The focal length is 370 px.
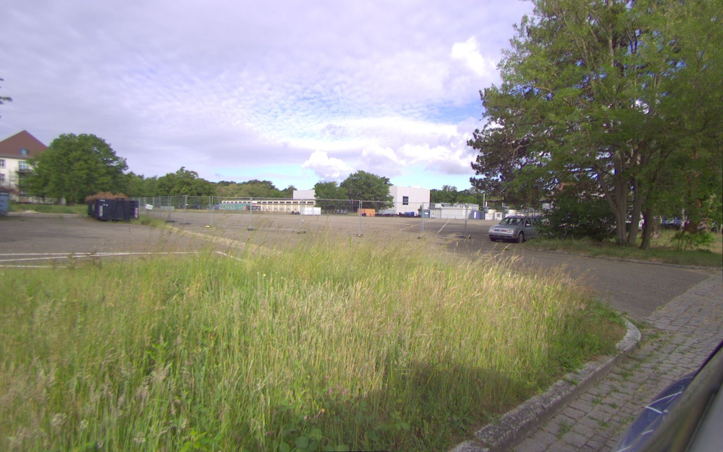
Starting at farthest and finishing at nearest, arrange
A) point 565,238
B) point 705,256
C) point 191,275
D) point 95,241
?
point 565,238, point 705,256, point 95,241, point 191,275

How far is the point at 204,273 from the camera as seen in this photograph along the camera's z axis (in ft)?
16.8

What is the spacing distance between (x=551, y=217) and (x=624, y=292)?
12.5 m

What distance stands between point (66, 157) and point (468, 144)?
66101 millimetres

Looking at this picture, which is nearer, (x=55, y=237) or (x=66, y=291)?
(x=66, y=291)

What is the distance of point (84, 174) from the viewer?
61746mm

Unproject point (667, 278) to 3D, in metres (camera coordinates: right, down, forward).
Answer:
(7.86, 1.39, 9.46)

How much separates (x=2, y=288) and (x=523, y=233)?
20692 millimetres

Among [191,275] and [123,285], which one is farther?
[191,275]

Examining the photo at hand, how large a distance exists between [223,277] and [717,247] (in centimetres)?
2264

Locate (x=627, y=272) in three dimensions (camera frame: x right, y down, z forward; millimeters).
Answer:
(7412, 1340, 10215)

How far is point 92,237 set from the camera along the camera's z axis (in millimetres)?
13622

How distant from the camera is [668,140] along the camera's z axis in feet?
43.2

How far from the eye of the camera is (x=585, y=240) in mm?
16779

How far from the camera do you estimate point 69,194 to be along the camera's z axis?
211ft

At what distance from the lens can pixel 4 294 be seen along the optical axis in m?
3.74

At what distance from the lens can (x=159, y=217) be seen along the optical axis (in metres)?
26.7

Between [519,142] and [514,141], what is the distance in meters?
0.34

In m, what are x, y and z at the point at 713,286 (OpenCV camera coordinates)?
(8.52, 1.49, 8.91)

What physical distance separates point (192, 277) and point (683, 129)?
14869 mm

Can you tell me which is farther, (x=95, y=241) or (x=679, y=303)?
(x=95, y=241)

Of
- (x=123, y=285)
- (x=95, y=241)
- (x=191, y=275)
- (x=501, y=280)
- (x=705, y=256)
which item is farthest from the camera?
(x=705, y=256)

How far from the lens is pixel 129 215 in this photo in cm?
2618
